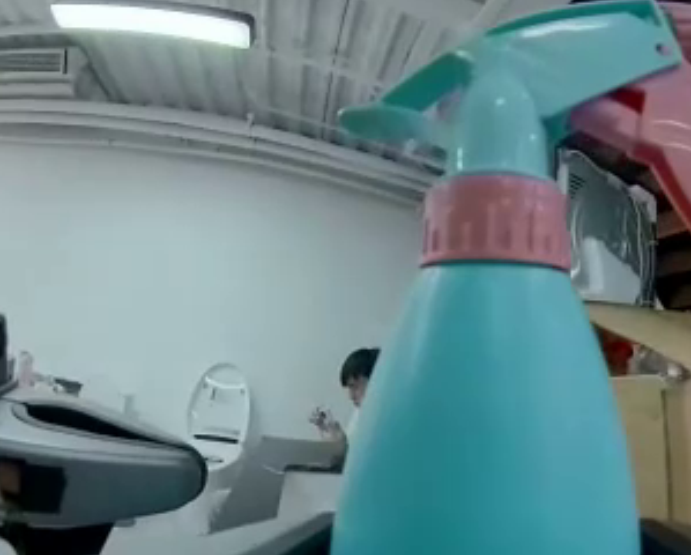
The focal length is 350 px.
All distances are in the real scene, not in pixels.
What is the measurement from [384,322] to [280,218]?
3.695ft

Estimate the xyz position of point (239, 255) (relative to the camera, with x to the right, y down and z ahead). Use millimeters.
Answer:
(-781, -168, 2747)

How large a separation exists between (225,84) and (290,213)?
105.1 centimetres

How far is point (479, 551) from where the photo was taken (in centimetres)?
3.9

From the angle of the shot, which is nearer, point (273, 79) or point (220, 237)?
point (273, 79)

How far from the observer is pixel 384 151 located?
2.78 meters

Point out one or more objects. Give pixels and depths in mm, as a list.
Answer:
- bottle (488, 530): 39 mm

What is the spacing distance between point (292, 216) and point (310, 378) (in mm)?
1229

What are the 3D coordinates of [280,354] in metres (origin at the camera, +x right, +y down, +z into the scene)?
(-0.477, 0.538, 2.586)

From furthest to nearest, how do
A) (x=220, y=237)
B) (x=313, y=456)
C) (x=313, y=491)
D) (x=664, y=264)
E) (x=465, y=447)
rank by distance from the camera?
1. (x=220, y=237)
2. (x=664, y=264)
3. (x=313, y=456)
4. (x=313, y=491)
5. (x=465, y=447)

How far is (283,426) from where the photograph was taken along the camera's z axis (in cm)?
244.9

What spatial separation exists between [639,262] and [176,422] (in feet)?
9.38

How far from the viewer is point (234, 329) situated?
8.536 ft

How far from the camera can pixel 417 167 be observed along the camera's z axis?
2576 millimetres

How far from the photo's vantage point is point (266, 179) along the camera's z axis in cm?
291.8

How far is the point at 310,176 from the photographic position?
2.96 meters

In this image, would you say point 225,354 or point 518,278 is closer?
point 518,278

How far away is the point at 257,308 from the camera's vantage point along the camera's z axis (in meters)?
2.66
